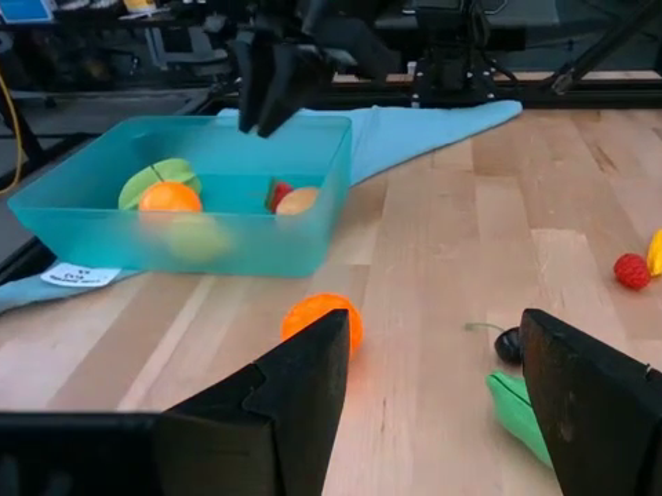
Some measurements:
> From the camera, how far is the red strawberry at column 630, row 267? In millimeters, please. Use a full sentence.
Relative to the camera, the red strawberry at column 630, row 267 sits at a depth of 333 millimetres.
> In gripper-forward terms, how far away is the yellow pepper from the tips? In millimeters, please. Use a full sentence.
Along where the gripper points, the separation between its tips and the yellow pepper is 236 millimetres.
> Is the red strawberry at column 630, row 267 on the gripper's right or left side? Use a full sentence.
To center on the red strawberry at column 630, row 267, the arm must translate right.
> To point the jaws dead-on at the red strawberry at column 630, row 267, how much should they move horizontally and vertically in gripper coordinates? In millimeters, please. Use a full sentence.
To line the gripper up with the red strawberry at column 630, row 267 in its own frame, it should move 165 millimetres to the right and 69 millimetres down.
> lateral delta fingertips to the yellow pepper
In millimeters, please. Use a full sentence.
Laterally, the yellow pepper lies away from the gripper tips by 197 millimetres to the right.
